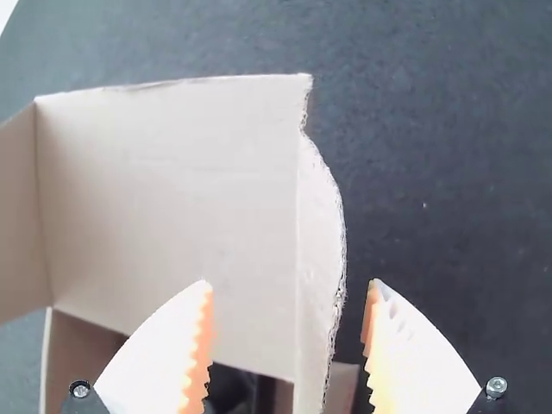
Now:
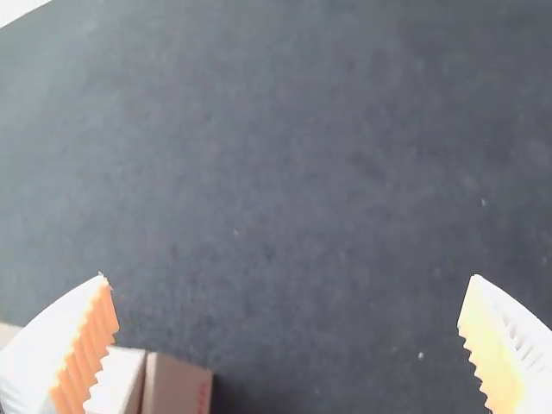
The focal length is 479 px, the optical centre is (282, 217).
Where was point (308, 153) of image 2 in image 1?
[521, 118]
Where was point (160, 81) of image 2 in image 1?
out of view
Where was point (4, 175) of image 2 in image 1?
[96, 58]
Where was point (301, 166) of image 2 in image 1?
[512, 134]
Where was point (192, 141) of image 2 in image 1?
[371, 59]
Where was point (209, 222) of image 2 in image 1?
[390, 179]
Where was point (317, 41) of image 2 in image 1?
out of view
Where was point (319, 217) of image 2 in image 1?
[527, 210]
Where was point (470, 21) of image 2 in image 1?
out of view
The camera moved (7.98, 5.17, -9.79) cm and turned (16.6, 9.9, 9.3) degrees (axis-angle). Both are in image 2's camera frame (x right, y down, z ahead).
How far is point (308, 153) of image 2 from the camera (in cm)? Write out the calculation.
Match in image 1: (521, 118)
Lens distortion: too large to triangulate
Estimated depth ≈ 40.0 cm
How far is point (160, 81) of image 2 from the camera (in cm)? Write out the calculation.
Match in image 1: out of view, so can't triangulate
Estimated depth ≈ 49.6 cm
